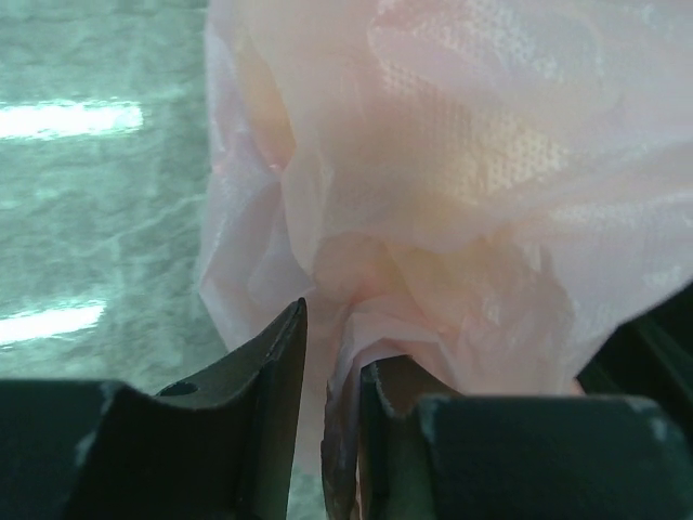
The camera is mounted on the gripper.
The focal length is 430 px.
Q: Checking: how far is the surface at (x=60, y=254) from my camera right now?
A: The surface at (x=60, y=254) has a depth from the camera of 0.156 meters.
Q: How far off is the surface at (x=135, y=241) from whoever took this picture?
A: The surface at (x=135, y=241) is at a depth of 0.165 meters.
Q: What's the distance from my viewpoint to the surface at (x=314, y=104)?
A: The surface at (x=314, y=104) sits 0.169 meters from the camera.
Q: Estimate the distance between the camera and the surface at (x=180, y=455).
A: The estimated depth of the surface at (x=180, y=455) from the camera is 0.050 meters.
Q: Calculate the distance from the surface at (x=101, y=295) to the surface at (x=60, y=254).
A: The estimated distance from the surface at (x=60, y=254) to the surface at (x=101, y=295) is 0.021 meters.
